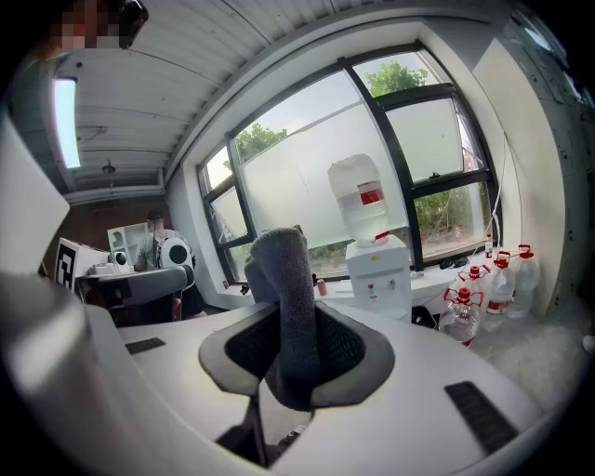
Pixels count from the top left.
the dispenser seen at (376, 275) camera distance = 0.656 meters
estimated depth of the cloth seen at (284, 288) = 0.097 meters
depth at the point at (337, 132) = 1.151 meters
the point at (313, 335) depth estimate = 0.090 meters
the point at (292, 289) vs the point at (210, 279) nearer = The point at (292, 289)
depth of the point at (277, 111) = 1.335 meters
